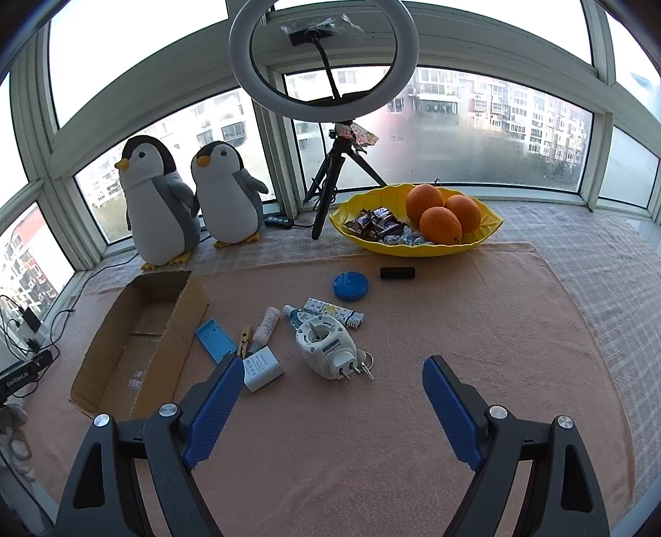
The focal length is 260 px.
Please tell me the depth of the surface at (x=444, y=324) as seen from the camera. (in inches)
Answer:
12.0 inches
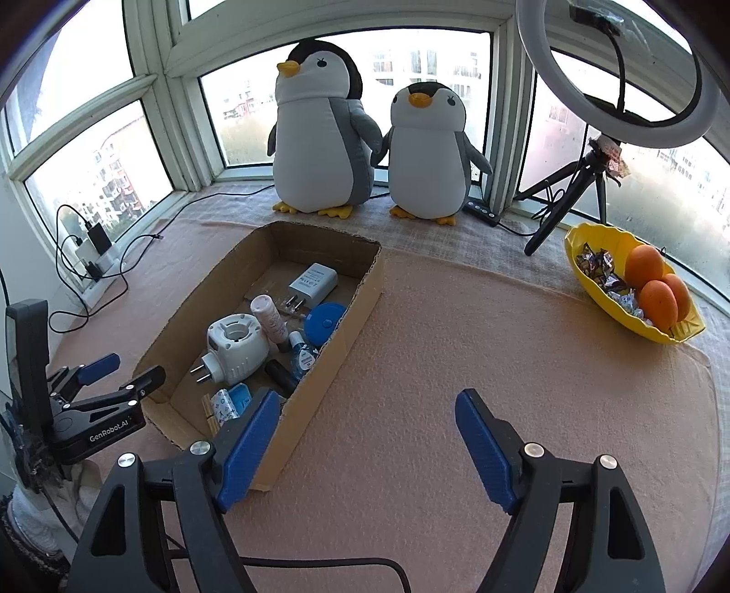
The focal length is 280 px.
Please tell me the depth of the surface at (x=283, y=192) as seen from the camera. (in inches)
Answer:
17.1 inches
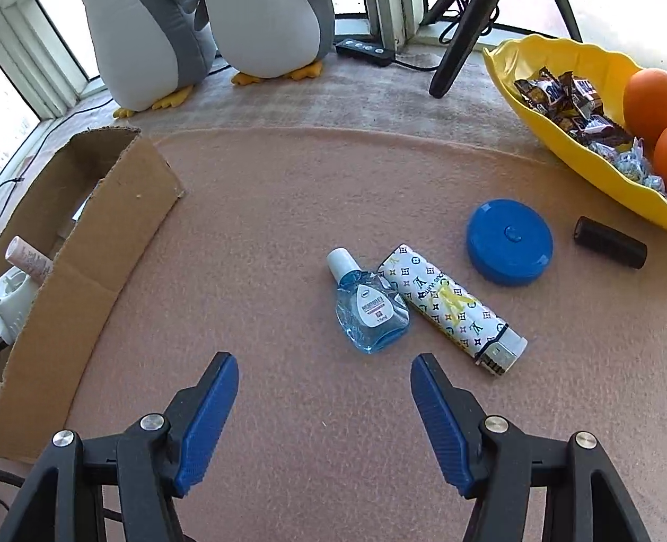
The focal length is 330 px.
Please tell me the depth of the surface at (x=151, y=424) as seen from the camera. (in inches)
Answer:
2.7 inches
